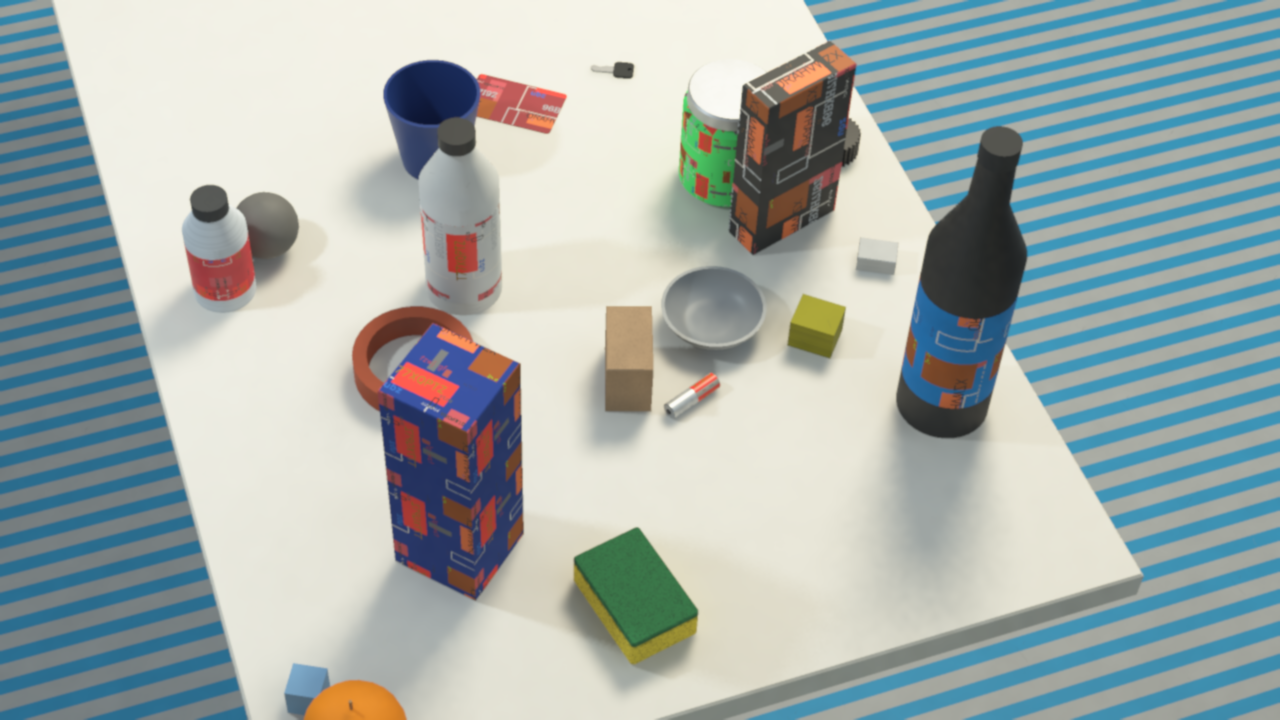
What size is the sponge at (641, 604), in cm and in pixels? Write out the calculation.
Actual size: about 9.4 cm
Edges: (601, 544), (670, 646)
Size in the image = sqrt((670 - 601)^2 + (646 - 544)^2) = 123 px
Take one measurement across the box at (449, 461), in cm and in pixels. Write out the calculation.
Actual size: about 10.2 cm
Edges: (385, 463), (522, 460)
Size in the image = sqrt((522 - 385)^2 + (463 - 460)^2) = 137 px
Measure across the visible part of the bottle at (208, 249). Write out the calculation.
Actual size: about 5.1 cm
Edges: (186, 253), (249, 243)
Size in the image = sqrt((249 - 186)^2 + (253 - 243)^2) = 64 px
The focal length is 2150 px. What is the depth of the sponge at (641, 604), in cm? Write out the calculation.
Distance = focal length * actual size / size in the image = 2150 * 9.4 / 123 = 164.3 cm
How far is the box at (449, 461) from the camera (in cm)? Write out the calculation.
Distance = focal length * actual size / size in the image = 2150 * 10.2 / 137 = 160.1 cm
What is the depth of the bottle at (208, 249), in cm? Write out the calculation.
Distance = focal length * actual size / size in the image = 2150 * 5.1 / 64 = 171.3 cm
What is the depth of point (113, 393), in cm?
280.9
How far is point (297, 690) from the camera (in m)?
1.54
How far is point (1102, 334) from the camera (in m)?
2.93
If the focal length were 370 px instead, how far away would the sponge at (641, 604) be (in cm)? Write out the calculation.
Distance = focal length * actual size / size in the image = 370 * 9.4 / 123 = 28.3 cm
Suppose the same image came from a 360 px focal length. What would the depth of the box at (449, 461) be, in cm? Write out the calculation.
Distance = focal length * actual size / size in the image = 360 * 10.2 / 137 = 26.8 cm
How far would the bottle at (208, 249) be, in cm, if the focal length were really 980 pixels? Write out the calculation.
Distance = focal length * actual size / size in the image = 980 * 5.1 / 64 = 78.1 cm
